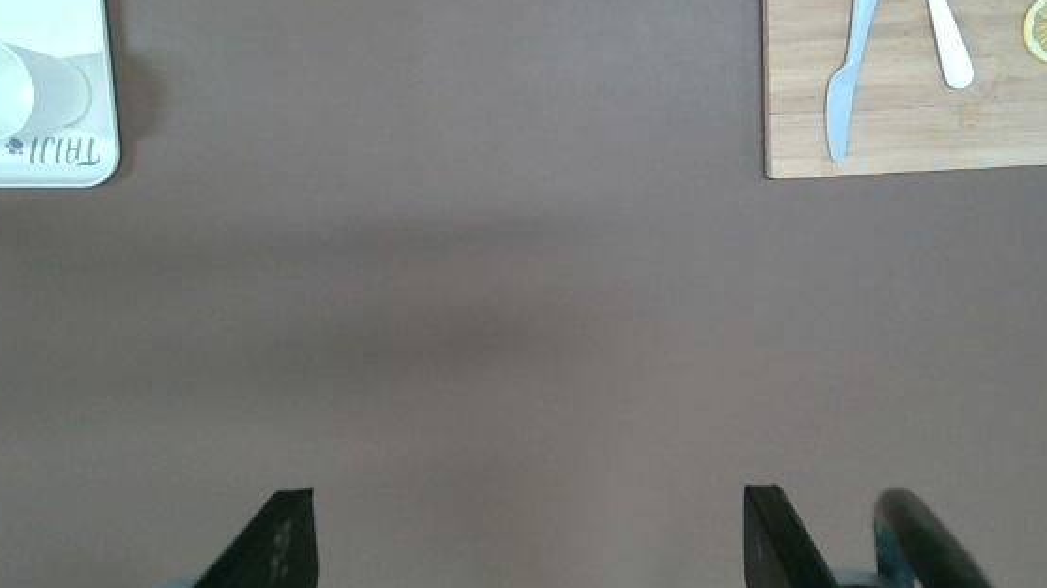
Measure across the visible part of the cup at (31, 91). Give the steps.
Actual size ≈ 6.9 cm
Edges: (31, 51), (31, 134)
Size in pixels = 134 - 51 = 83 px
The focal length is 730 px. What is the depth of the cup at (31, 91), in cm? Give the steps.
Distance from the camera = focal length · actual size / size in pixels = 730 · 6.9 / 83 = 60.7 cm
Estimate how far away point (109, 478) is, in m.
0.690
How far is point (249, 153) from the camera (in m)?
0.637
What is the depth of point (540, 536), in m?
0.692
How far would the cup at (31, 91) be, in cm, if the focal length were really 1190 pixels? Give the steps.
Distance from the camera = focal length · actual size / size in pixels = 1190 · 6.9 / 83 = 98.9 cm
